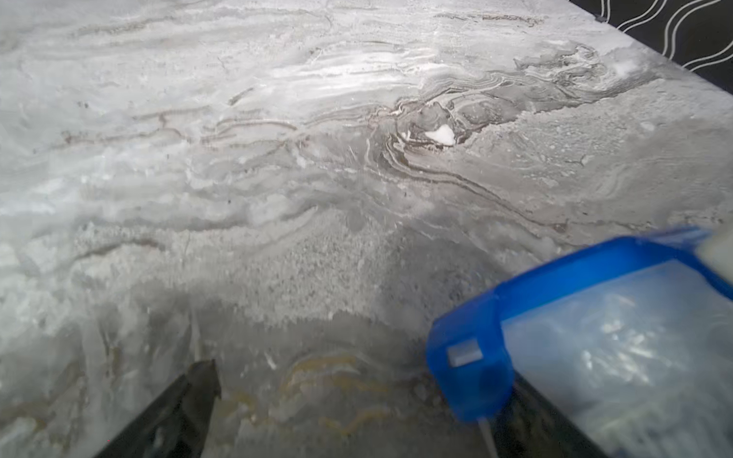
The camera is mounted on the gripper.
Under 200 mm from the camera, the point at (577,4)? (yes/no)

no

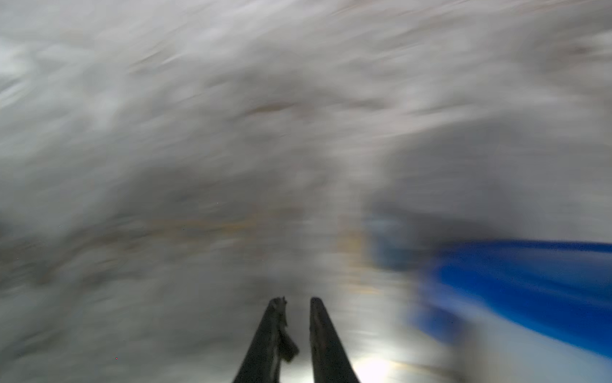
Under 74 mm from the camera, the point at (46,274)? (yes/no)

no

